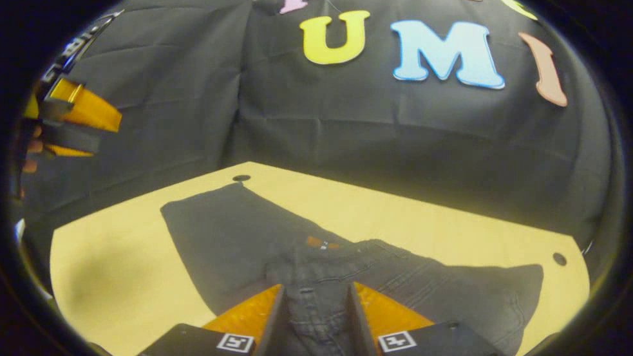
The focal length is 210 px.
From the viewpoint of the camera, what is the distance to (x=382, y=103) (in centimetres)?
59.6

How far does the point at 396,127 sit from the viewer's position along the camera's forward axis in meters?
0.583

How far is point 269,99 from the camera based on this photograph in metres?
0.889

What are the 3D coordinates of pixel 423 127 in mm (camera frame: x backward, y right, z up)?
(-532, 313, 175)

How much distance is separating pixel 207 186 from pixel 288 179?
0.842ft

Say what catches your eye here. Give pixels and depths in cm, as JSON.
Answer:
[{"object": "wooden worktop", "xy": [434, 217], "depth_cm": 37.9}]

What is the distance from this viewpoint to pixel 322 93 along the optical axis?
722mm

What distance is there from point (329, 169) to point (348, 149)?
0.115 metres

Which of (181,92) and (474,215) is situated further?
(181,92)

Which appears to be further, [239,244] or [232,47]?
[232,47]

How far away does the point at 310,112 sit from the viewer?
770 mm

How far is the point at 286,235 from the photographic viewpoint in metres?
0.315

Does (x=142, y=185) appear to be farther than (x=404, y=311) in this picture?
Yes

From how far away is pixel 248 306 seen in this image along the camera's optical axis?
94 mm

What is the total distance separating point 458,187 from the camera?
49.8cm

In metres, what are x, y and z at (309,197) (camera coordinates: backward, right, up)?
(-0.485, -0.017, -0.054)

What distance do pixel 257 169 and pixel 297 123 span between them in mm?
270

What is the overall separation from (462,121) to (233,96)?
1.145 m
